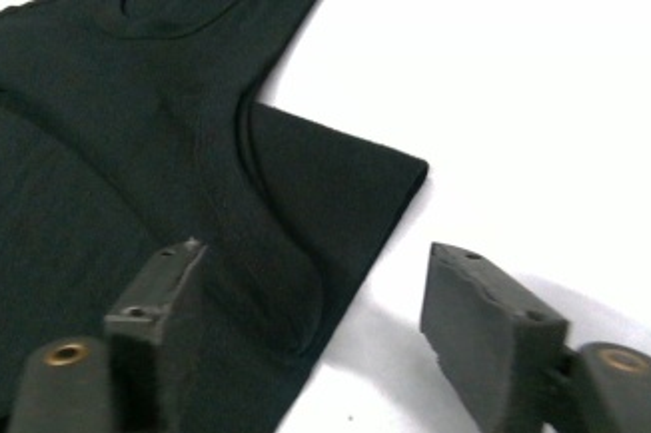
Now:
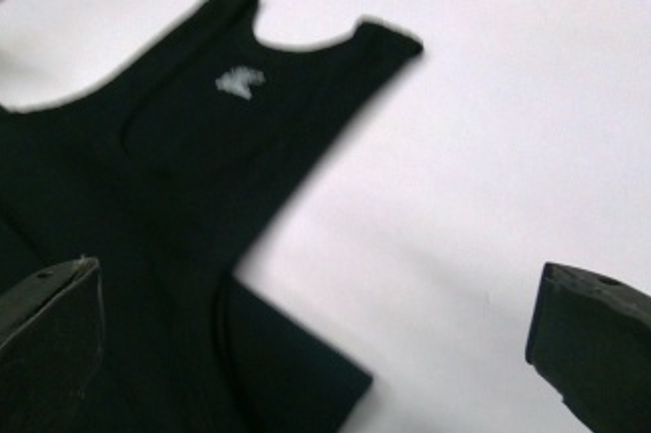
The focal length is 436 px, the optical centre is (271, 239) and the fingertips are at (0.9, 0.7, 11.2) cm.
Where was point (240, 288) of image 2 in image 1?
[264, 108]
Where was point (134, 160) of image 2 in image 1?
[136, 19]
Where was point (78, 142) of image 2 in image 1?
[78, 17]
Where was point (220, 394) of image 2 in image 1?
[254, 210]
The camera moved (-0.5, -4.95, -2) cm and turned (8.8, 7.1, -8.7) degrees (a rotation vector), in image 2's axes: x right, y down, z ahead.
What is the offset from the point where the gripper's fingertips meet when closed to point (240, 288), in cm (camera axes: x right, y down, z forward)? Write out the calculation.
Same point in image 1: (264, 108)
Lens distortion: small
Corrected for the turn = (264, 108) rotated by (-8.8, -7.1, 8.7) degrees = (225, 174)
Parallax in y = 174 - 288 = -114 px
Pixels from centre = 174 - 239 = -65 px
Depth = (focal length × move down - pixels from centre × move ahead) / parallax = (436 × (-4.95) - (-65) × (-2)) / (-114) = (-2158.2 - 130) / (-114) = -2288.2 / (-114) = 20.1 cm
Right of the camera = (x - centre x) × depth / focal length = (240 - 271) × 20.1 / 436 = -1.4 cm
Down from the camera = (y - centre y) × depth / focal length = (288 - 239) × 20.1 / 436 = 2.3 cm
Offset = (right, down, depth) - fingertips = (-1.4, 2.3, 20.1) - (0.9, 0.7, 11.2) = (-2.3, 1.6, 8.9) cm
Would closing now pinch that exact spot? no
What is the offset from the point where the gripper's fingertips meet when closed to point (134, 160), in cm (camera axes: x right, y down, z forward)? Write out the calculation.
Same point in image 1: (136, 19)
Lens distortion: small
Corrected for the turn = (136, 19) rotated by (-8.8, -7.1, 8.7) degrees = (115, 69)
Parallax in y = 69 - 160 = -91 px
Pixels from centre = 69 - 239 = -170 px
Depth = (focal length × move down - pixels from centre × move ahead) / parallax = (436 × (-4.95) - (-170) × (-2)) / (-91) = (-2158.2 - 340) / (-91) = -2498.2 / (-91) = 27.5 cm
Right of the camera = (x - centre x) × depth / focal length = (134 - 271) × 27.5 / 436 = -8.6 cm
Down from the camera = (y - centre y) × depth / focal length = (160 - 239) × 27.5 / 436 = -5.0 cm
Offset = (right, down, depth) - fingertips = (-8.6, -5.0, 27.5) - (0.9, 0.7, 11.2) = (-9.5, -5.7, 16.3) cm
Would closing now pinch that exact spot? no
